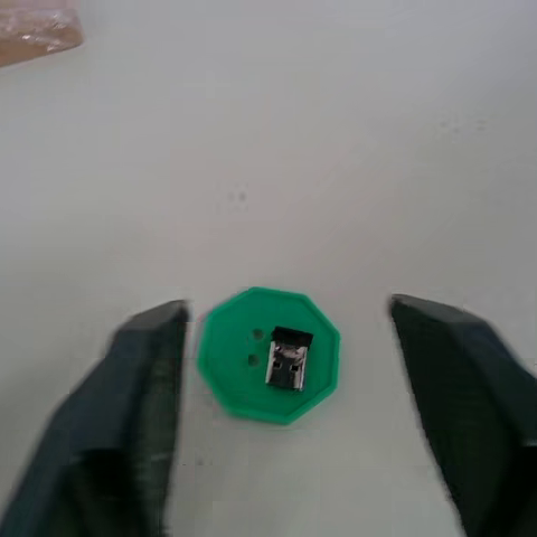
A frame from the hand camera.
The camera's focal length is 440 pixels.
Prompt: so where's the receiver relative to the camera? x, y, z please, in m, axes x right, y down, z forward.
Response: (0.012, 0.030, 0.142)

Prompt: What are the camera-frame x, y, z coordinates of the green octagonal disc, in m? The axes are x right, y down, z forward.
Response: (-0.004, 0.032, 0.144)

